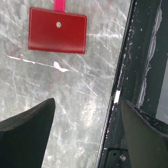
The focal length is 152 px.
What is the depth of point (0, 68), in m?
0.271
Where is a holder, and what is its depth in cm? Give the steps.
Position in the image: (57, 30)
Edges: (28, 25), (86, 27)
Size in the image = sqrt((86 - 28)**2 + (27 - 25)**2) = 58 px
Real size ~ 10.5 cm
Distance = focal length * real size / size in the image = 152 * 10.5 / 58 = 27.5 cm
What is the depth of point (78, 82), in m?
0.315
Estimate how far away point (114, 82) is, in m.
0.339
